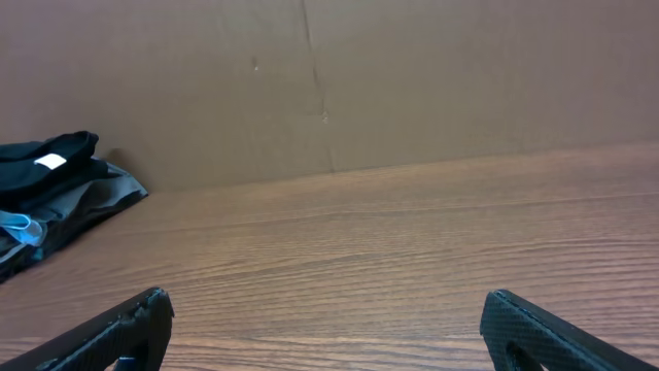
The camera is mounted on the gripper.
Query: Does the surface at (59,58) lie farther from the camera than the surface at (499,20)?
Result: yes
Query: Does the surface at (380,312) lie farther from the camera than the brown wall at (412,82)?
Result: no
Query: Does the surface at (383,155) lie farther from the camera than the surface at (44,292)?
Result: yes
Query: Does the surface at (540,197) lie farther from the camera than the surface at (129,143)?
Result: no
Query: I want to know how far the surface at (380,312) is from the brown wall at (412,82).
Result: 38.7cm
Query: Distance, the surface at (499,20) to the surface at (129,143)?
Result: 70.9cm
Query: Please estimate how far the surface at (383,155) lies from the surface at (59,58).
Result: 62.7cm
